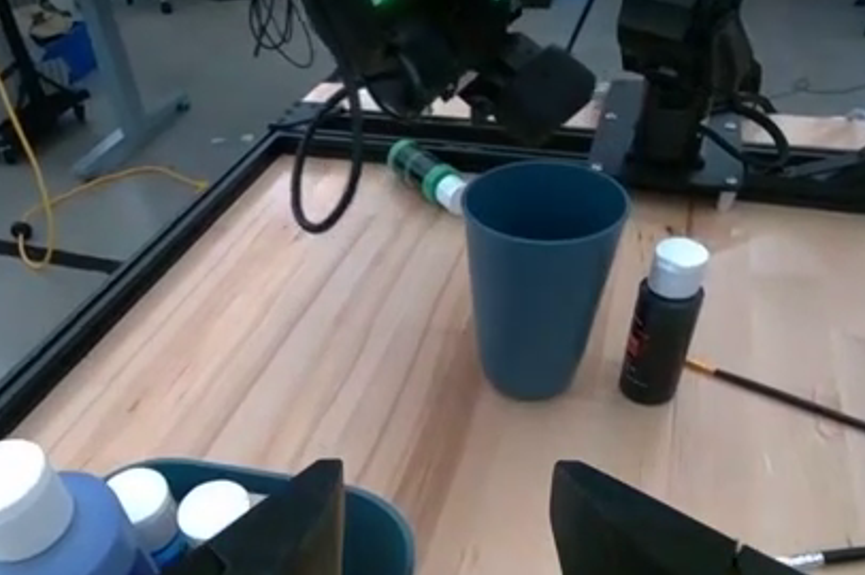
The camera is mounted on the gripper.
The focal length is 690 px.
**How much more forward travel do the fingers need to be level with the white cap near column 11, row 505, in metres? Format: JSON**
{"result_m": 0.061}

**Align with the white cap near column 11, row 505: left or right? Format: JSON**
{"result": "left"}

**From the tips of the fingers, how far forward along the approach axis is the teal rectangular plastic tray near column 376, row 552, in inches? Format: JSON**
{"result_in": 5.9}

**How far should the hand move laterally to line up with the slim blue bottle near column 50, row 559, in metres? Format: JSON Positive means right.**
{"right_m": -0.106}

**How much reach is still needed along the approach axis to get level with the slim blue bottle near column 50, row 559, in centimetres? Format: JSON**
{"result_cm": 6.7}

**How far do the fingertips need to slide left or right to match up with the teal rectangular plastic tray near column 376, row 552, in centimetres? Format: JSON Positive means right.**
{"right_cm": -1.6}

